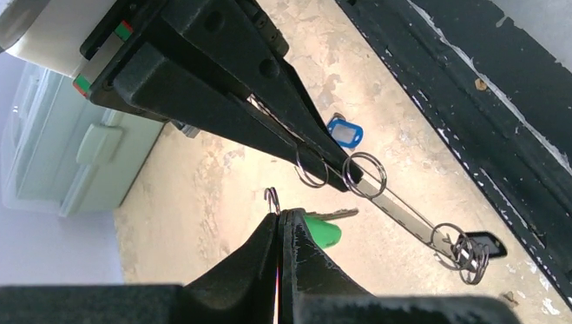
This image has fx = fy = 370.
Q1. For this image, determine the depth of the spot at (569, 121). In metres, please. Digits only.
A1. 0.275

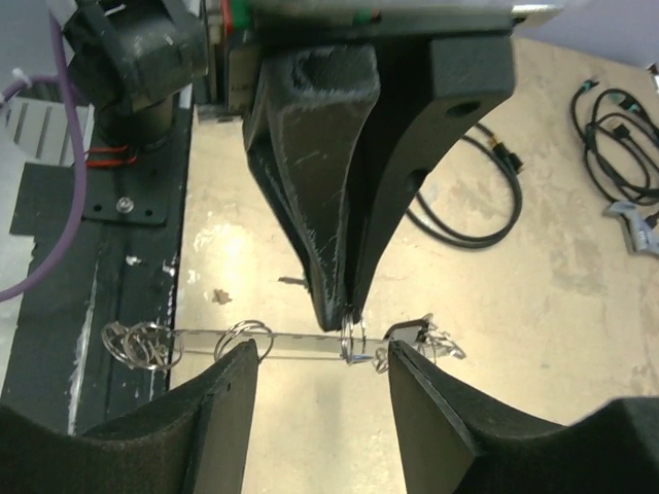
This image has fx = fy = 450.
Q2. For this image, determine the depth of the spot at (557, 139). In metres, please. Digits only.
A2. 0.598

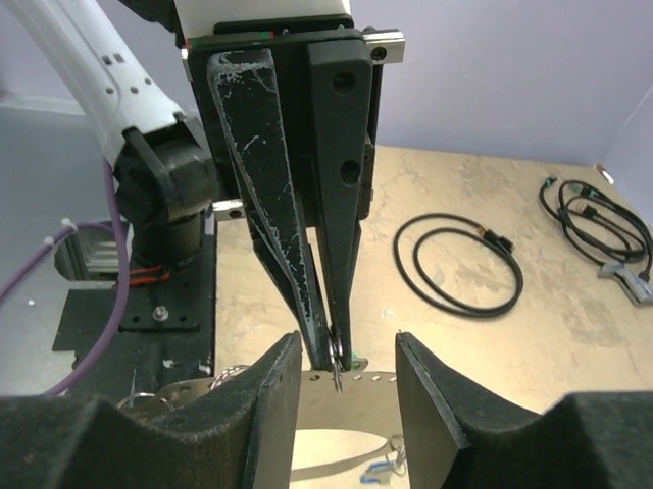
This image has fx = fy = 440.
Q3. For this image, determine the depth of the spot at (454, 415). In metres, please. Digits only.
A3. 0.070

